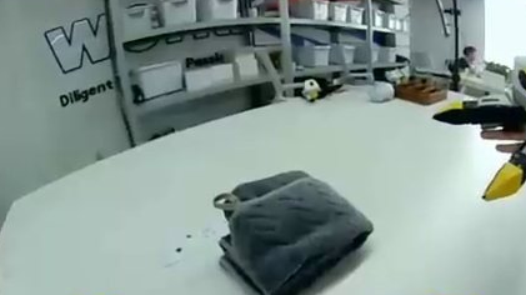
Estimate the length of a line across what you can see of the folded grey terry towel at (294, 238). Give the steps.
Actual size: about 15.5 cm
Opposite edges: (248, 181), (324, 274)
Apparent size = sqrt((324 - 248)^2 + (274 - 181)^2) = 120 px
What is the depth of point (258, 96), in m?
2.987
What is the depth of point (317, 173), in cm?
57.2
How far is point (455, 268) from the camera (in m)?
0.302
